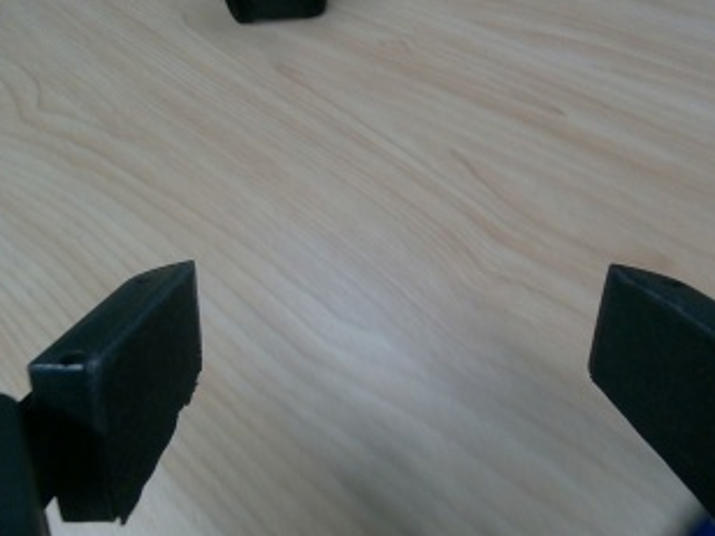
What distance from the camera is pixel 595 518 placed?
13.9 cm

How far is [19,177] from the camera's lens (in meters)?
0.229

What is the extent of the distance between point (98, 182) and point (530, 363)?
0.647 ft

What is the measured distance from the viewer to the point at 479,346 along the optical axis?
0.561 ft

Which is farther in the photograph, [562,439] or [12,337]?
[12,337]

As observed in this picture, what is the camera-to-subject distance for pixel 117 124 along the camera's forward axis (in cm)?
25.2

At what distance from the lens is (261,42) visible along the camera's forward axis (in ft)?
0.969

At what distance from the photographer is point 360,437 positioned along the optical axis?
0.153 meters

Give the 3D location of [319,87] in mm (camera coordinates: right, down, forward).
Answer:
(-20, -96, 265)

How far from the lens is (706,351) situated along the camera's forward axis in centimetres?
7.1

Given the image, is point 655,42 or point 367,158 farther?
point 655,42

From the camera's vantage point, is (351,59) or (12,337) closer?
(12,337)

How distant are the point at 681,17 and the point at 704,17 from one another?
0.013 meters

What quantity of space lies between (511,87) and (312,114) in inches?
4.10

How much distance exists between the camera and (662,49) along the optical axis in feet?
0.913

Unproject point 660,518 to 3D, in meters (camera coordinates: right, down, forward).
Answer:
(0.082, 0.068, 0.138)

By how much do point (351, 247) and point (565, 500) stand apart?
0.364 feet
